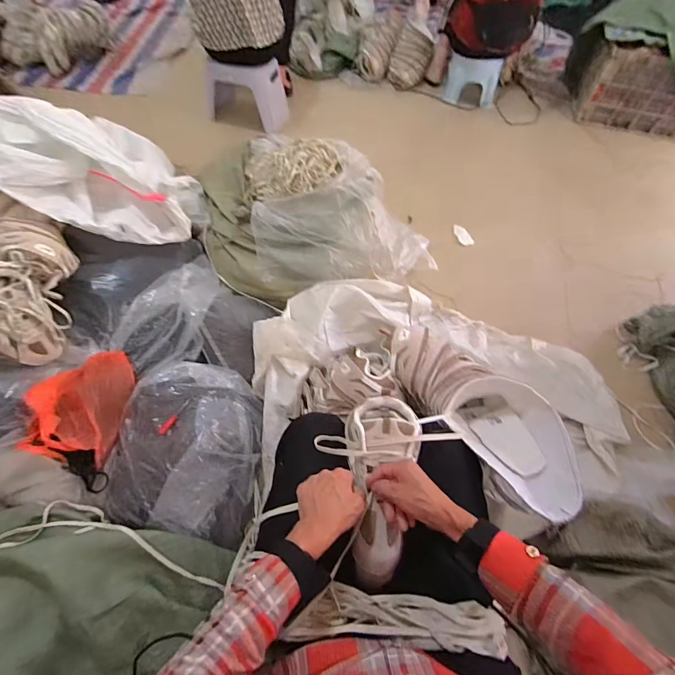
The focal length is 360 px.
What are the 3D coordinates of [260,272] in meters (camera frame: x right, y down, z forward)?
(-0.229, -0.194, 1.080)

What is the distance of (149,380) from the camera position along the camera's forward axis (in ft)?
2.76

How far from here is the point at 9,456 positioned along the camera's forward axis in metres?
0.74

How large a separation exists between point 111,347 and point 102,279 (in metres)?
0.19

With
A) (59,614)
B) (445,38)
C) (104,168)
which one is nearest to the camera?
(59,614)

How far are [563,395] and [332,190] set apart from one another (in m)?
0.87

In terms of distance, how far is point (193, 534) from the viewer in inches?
27.09

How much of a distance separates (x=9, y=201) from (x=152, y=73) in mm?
1567

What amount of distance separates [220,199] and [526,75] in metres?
2.00

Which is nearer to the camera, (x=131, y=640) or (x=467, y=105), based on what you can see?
(x=131, y=640)

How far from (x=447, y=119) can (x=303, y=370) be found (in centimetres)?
182.2

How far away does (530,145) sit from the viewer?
1.83 meters

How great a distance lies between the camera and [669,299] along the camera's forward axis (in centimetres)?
138.1

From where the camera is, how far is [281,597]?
376mm

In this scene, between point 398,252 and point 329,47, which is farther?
point 329,47

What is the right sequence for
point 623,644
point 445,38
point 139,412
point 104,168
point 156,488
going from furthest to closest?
point 445,38 > point 104,168 > point 139,412 > point 156,488 > point 623,644

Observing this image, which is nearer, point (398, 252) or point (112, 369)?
point (112, 369)

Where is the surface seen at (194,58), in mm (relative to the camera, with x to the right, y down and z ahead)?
(-797, -1557, 2030)

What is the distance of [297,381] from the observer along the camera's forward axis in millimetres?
894

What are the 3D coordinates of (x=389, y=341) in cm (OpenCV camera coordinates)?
(10.4, 0.8, 73.1)

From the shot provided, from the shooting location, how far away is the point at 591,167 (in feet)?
5.25

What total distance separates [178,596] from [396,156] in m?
2.39

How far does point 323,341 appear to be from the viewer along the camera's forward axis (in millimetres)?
982
